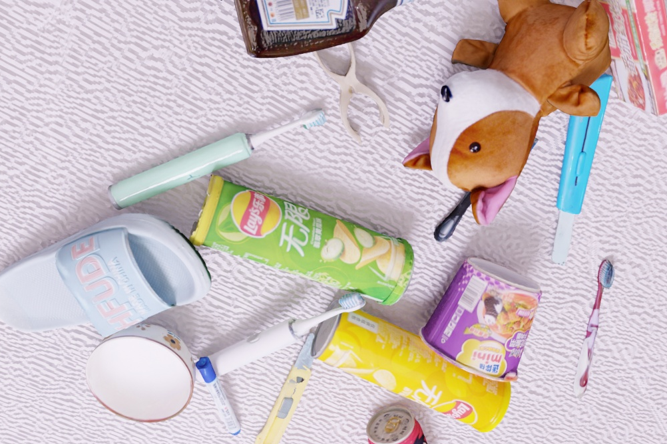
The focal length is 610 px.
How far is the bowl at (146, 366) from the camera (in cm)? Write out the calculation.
Opposite edges: (85, 372), (194, 372)
True size across the view ≈ 11.7 cm
Apparent size = 194 − 85 = 109 px
Depth = focal length × true size ÷ apparent size = 610 × 11.7 ÷ 109 = 65.5 cm
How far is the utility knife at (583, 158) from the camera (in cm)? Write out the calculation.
Opposite edges: (599, 77), (553, 263)
True size across the view ≈ 19.7 cm
Apparent size = √((599 − 553)² + (263 − 77)²) = 192 px
Depth = focal length × true size ÷ apparent size = 610 × 19.7 ÷ 192 = 62.6 cm
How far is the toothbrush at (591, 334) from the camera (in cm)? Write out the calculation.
Opposite edges: (609, 259), (579, 397)
True size across the view ≈ 16.4 cm
Apparent size = √((609 − 579)² + (397 − 259)²) = 141 px
Depth = focal length × true size ÷ apparent size = 610 × 16.4 ÷ 141 = 71.0 cm
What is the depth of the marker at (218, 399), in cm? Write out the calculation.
Opposite edges: (200, 358), (237, 434)
True size across the view ≈ 9.6 cm
Apparent size = √((237 − 200)² + (434 − 358)²) = 85 px
Depth = focal length × true size ÷ apparent size = 610 × 9.6 ÷ 85 = 68.9 cm
